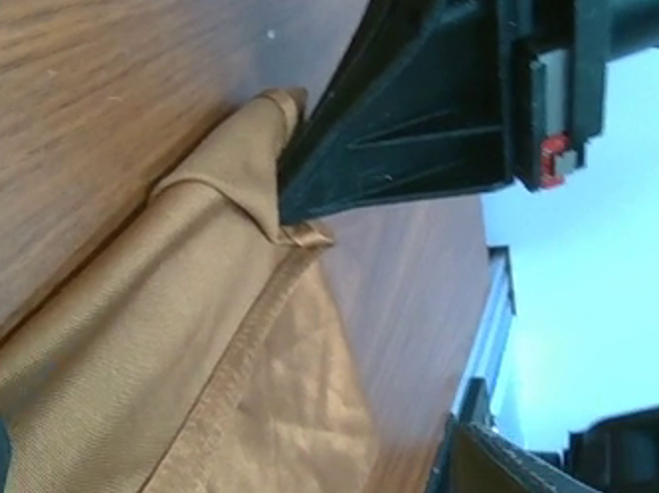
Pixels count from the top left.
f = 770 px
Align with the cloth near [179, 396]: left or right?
Left.

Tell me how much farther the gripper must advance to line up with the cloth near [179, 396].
4.7cm.

